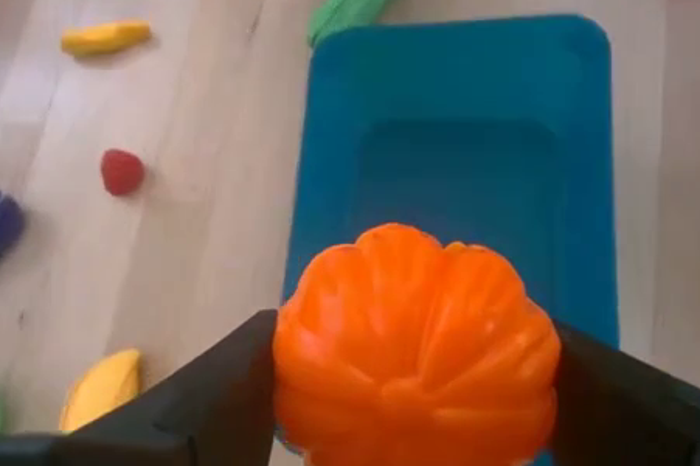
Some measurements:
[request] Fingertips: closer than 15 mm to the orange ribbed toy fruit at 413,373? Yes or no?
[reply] no
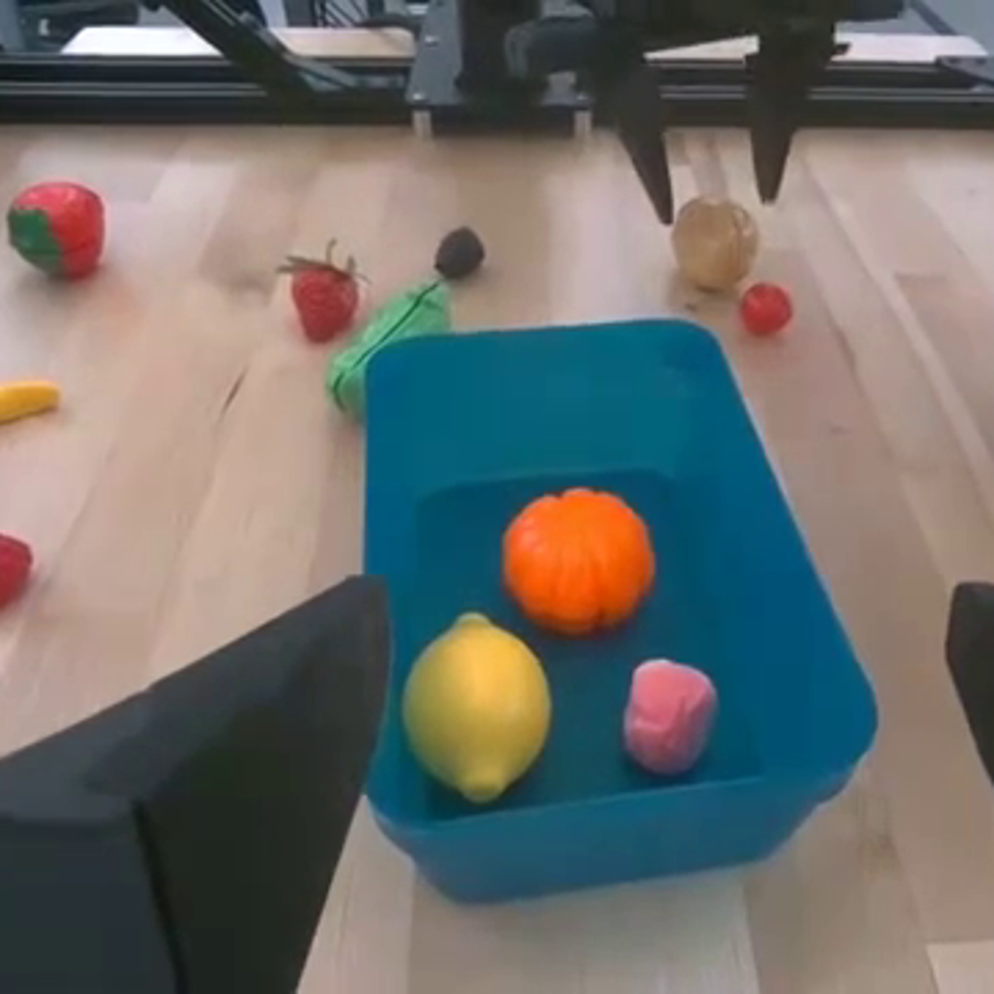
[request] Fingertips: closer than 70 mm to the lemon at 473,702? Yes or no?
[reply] no
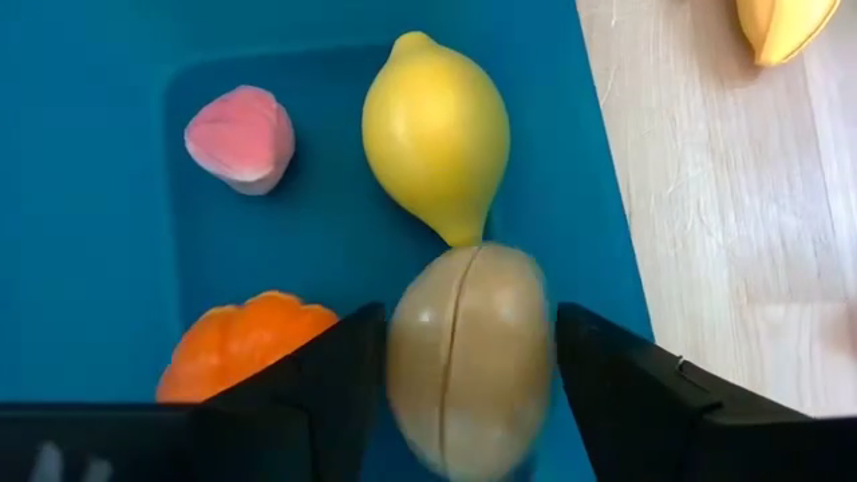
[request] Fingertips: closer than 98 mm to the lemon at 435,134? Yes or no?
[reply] yes
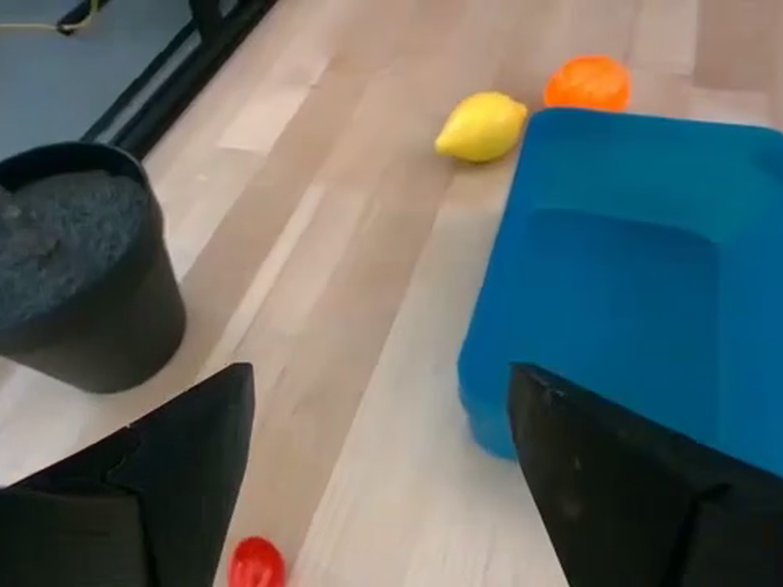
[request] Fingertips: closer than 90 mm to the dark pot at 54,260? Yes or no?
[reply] no
